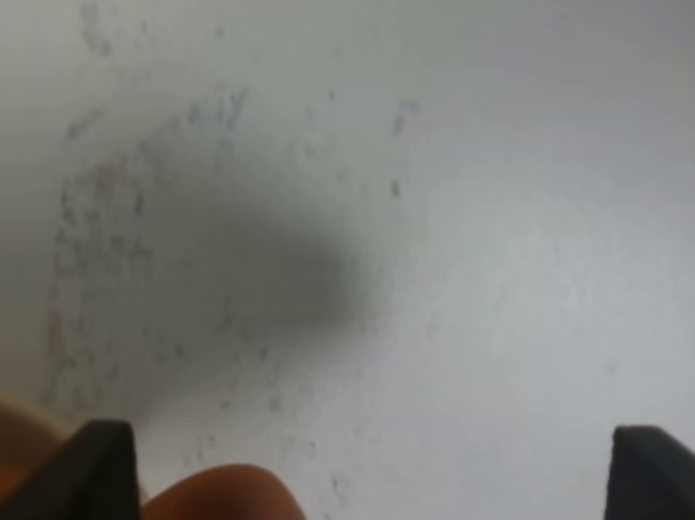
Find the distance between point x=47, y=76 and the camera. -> 0.158 m.
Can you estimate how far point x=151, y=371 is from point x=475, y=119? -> 0.075 m.
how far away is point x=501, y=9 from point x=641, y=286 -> 0.058 m.
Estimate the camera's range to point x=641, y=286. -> 0.175 m.
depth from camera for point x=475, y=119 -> 0.165 m.
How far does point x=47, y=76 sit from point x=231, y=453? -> 0.076 m.
